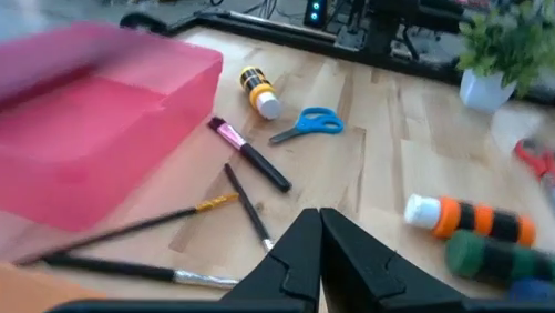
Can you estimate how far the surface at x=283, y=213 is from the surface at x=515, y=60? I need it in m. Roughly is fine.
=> 0.45 meters
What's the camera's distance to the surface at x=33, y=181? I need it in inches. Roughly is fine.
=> 9 inches
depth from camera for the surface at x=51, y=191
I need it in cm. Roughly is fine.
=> 23 centimeters
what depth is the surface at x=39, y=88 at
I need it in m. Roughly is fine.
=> 0.40 meters
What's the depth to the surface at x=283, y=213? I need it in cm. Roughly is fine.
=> 30 centimeters
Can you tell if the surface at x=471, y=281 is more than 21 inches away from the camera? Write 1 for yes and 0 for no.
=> 0
